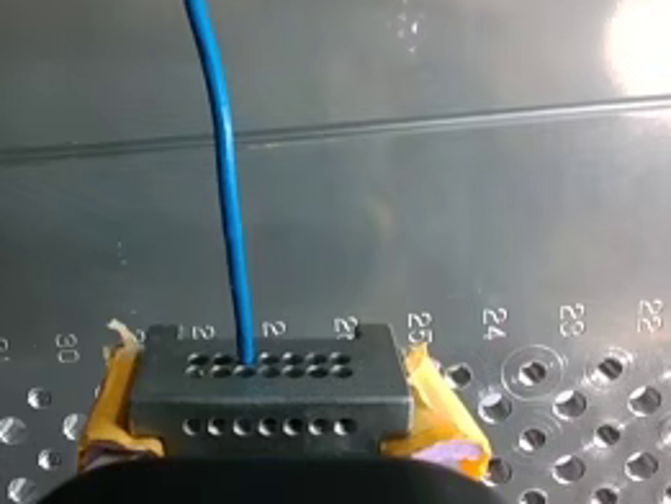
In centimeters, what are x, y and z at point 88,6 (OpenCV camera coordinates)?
(-6.2, -6.2, 19.2)

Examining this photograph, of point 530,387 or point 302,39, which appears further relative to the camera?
point 530,387

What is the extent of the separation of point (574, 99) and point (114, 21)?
0.117 m

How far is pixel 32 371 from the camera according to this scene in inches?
8.56

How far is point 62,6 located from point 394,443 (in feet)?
0.471

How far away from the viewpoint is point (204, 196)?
20.6 cm

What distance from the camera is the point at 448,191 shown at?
207 millimetres

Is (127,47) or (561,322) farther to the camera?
(561,322)

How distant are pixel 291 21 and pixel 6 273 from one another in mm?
104

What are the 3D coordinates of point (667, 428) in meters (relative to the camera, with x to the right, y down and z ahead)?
(0.092, 0.049, 0.226)

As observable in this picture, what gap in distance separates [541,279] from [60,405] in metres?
0.141

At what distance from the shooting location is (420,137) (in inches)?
8.00

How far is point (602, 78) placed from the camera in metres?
0.201

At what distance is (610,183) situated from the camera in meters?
0.208

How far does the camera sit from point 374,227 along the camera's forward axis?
0.209 meters

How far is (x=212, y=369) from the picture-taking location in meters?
0.114

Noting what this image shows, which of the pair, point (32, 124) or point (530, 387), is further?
point (530, 387)

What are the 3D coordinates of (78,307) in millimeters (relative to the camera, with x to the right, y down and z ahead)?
(-73, 16, 213)

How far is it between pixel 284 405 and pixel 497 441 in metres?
0.135

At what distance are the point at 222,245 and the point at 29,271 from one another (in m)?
0.055

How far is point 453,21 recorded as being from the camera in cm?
19.6
